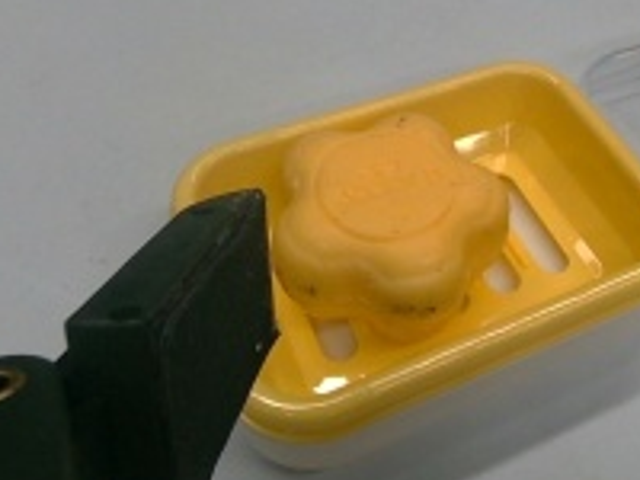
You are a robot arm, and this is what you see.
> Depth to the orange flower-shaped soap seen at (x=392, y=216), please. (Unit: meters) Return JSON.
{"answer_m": 0.174}
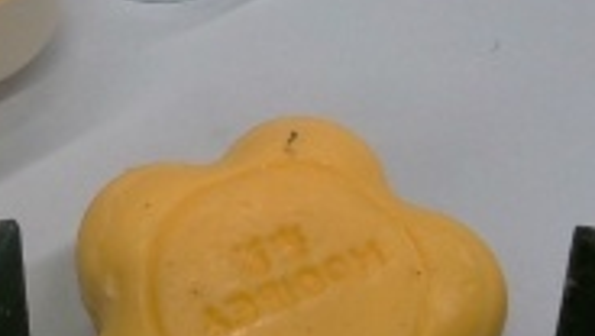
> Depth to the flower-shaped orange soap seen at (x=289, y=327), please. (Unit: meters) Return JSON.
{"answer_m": 0.090}
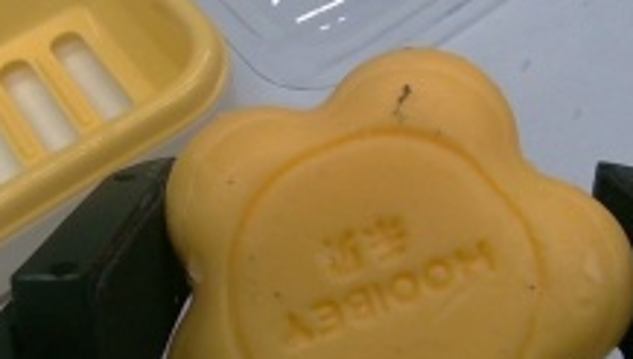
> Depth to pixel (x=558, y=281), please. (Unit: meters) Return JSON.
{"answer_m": 0.071}
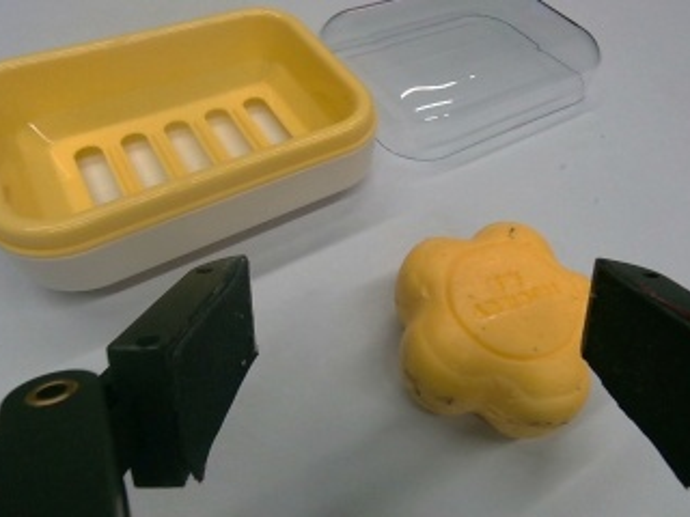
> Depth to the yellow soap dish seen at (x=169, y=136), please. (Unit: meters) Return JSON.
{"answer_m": 0.200}
